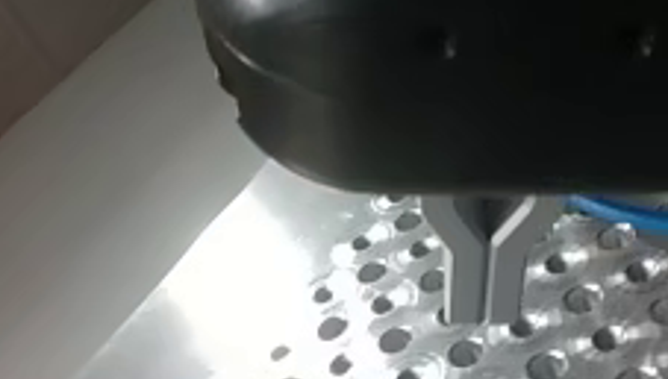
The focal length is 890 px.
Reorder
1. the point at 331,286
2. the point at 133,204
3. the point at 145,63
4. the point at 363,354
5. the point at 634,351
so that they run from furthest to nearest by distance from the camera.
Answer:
the point at 145,63 → the point at 133,204 → the point at 331,286 → the point at 363,354 → the point at 634,351

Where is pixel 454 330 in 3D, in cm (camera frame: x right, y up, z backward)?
(2.8, -3.2, -20.2)

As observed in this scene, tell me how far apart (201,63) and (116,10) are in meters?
0.59

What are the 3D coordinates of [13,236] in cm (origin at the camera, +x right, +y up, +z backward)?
(-69.1, -10.6, -201.2)

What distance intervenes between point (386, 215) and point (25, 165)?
7.209 feet

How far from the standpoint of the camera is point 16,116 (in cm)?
257.3

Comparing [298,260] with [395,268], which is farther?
[298,260]

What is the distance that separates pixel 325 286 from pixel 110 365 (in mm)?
65

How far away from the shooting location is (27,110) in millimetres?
2597

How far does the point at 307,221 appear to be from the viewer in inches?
10.40

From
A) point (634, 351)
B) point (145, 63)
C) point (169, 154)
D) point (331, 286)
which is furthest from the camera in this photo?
point (145, 63)

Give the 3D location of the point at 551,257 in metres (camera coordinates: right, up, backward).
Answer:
(0.051, -0.016, -0.208)

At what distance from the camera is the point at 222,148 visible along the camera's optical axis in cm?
193.1

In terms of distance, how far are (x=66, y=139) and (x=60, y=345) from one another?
0.85 meters

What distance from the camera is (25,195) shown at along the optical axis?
2.17 metres

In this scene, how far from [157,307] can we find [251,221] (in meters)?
0.04

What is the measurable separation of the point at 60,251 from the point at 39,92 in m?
0.89

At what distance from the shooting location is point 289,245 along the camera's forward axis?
0.26m

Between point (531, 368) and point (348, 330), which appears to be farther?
point (348, 330)

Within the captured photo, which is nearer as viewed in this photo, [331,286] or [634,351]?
[634,351]

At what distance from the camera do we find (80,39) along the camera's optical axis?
8.927ft

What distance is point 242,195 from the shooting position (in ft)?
0.96

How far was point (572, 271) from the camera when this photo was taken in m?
0.20
